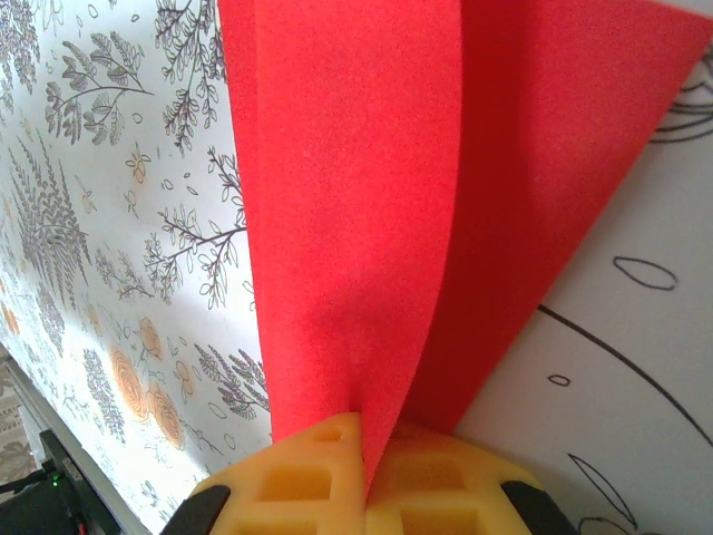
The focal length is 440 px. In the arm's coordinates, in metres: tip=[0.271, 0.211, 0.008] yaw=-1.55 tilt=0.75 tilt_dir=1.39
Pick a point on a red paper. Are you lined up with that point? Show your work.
Red paper: pixel (412, 149)
Spot straight below the gripper: (370, 429)
Gap right in the picture ≈ 0.014 m
Gap up in the picture ≈ 0.059 m
Picture right, in the arm's axes = (cos(yaw), sin(yaw)) = (cos(-1.55), sin(-1.55)) = (0.021, -1.000)
Picture up, in the arm's axes = (-sin(yaw), cos(yaw)) = (1.000, 0.021)
Move = gap right × picture right + gap up × picture up = 0.014 × (0.021, -1.000) + 0.059 × (1.000, 0.021) = (0.059, -0.013) m
Target = tip + move = (0.271, 0.211) + (0.059, -0.013) = (0.330, 0.198) m
Distance to move = √(0.059² + (-0.013)²) = 0.060 m
Lined up (within 0.02 m)? 0.060 ≥ 0.02, so no
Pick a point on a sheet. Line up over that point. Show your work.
Sheet: pixel (129, 323)
Spot straight below the gripper: (370, 429)
Gap right in the picture ≈ -0.138 m
Gap up in the picture ≈ -0.016 m (as if seen from straight overhead; perspective puts the point's pixel above the landing spot)
Picture right, in the arm's axes = (cos(yaw), sin(yaw)) = (cos(-1.55), sin(-1.55)) = (0.021, -1.000)
Picture up, in the arm's axes = (-sin(yaw), cos(yaw)) = (1.000, 0.021)
Move = gap right × picture right + gap up × picture up = -0.138 × (0.021, -1.000) + (-0.016) × (1.000, 0.021) = (-0.019, 0.138) m
Target = tip + move = (0.271, 0.211) + (-0.019, 0.138) = (0.252, 0.349) m
Distance to move = √((-0.019)² + 0.138²) = 0.139 m
Already lined up (within 0.02 m)? 0.139 ≥ 0.02, so no
